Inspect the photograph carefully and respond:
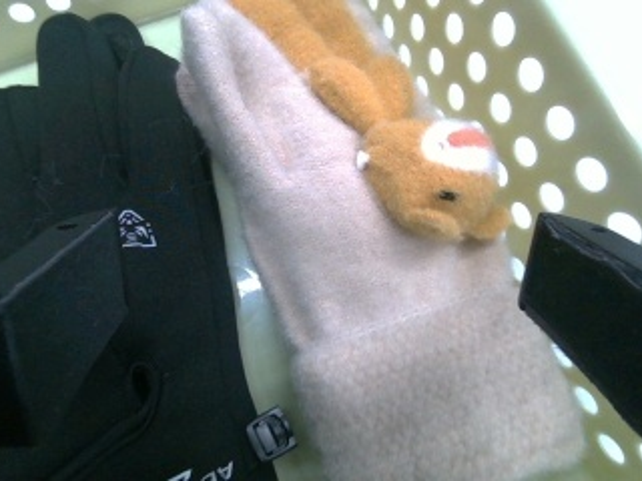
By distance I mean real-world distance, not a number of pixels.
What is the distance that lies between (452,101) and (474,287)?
0.217ft

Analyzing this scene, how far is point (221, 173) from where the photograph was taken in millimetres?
168

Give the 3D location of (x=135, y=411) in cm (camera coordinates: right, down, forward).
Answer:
(-5.7, 5.3, 13.1)

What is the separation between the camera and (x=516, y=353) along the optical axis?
0.417 feet

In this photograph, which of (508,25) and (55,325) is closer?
(55,325)

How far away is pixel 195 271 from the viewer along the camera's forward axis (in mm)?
148

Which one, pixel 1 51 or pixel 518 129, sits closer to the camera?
pixel 518 129

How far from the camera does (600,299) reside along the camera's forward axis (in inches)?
2.96

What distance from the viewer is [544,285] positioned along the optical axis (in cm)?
8.8

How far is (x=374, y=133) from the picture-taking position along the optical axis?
0.430 ft

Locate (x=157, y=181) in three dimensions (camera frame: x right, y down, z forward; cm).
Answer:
(-5.8, -2.1, 15.1)

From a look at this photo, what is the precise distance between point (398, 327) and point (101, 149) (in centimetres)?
11.6

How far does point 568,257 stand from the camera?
0.081 m

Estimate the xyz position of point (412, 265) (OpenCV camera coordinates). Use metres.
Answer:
(0.026, 0.007, 0.128)

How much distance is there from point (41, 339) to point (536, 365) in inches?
4.90

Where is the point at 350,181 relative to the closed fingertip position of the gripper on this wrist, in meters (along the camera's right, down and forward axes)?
(0.005, -0.020, 0.018)

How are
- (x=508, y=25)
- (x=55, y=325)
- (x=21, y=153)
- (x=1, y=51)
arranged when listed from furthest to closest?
(x=1, y=51), (x=21, y=153), (x=508, y=25), (x=55, y=325)

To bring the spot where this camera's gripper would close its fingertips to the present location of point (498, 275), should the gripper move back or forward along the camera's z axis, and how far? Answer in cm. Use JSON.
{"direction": "forward", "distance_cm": 2.5}

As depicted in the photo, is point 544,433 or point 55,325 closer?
point 55,325

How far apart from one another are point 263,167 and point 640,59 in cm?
18.4

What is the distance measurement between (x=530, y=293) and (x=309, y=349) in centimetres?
6.1

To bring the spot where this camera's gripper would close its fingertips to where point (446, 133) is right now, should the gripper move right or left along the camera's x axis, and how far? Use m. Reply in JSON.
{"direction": "right", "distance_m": 0.031}

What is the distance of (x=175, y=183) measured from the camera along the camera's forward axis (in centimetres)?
15.4

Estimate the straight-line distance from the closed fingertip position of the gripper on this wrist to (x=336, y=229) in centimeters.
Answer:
1.6

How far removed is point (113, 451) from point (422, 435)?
91mm

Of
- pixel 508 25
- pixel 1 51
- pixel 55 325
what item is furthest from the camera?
pixel 1 51

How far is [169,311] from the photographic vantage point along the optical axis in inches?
5.52
